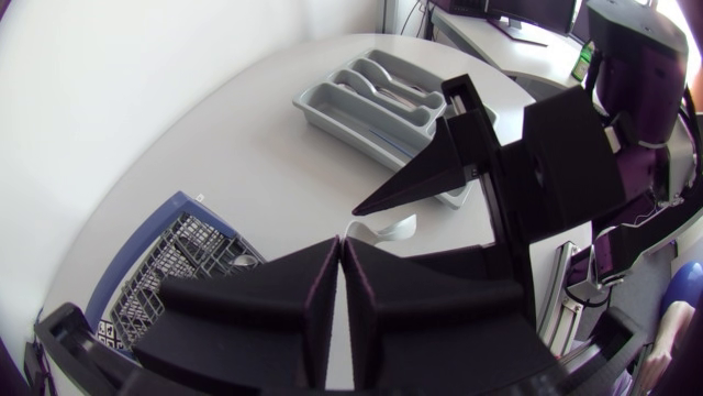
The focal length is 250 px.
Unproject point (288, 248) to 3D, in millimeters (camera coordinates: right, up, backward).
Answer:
(-79, -103, -358)

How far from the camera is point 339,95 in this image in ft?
1.582

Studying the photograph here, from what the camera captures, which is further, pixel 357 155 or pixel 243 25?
pixel 243 25

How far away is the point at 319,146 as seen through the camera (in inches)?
18.29

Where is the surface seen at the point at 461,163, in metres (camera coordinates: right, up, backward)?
(0.062, 0.008, -0.118)

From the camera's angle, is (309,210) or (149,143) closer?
(309,210)

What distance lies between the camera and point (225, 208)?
398 millimetres

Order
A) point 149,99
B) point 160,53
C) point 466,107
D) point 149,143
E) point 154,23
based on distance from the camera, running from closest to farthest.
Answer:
point 466,107
point 154,23
point 160,53
point 149,99
point 149,143

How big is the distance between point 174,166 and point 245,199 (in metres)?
0.216

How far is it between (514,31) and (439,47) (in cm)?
64.5

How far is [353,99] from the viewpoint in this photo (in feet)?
1.530

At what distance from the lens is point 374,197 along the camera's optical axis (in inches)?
5.87

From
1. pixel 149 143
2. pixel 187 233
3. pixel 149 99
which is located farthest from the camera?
pixel 149 143

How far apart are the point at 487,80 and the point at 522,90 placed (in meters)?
0.131

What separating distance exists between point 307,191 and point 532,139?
1.190 ft

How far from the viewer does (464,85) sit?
13.4cm

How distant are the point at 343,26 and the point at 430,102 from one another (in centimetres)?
66.8

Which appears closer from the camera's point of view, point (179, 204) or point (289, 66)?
point (179, 204)

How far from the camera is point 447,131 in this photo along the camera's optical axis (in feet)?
0.395

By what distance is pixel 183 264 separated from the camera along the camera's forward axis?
0.229m

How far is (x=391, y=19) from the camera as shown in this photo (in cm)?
70.7

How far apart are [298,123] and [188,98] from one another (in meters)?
0.337

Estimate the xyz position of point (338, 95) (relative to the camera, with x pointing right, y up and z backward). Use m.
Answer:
(-0.005, 0.170, -0.484)
